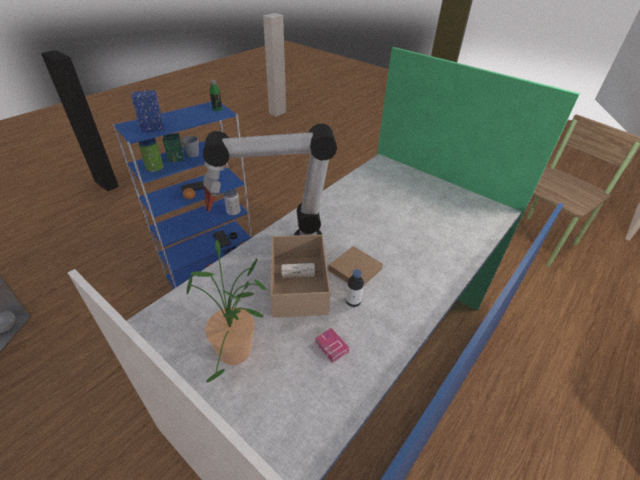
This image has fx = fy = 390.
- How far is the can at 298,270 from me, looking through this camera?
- 148 centimeters
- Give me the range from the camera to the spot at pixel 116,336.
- 112 centimeters
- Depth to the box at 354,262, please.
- 155 centimeters
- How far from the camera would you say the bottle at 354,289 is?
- 136 centimeters
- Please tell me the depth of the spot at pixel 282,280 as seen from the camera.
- 151 centimeters
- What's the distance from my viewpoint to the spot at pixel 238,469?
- 90 centimeters
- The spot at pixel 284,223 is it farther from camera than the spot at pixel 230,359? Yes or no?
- yes
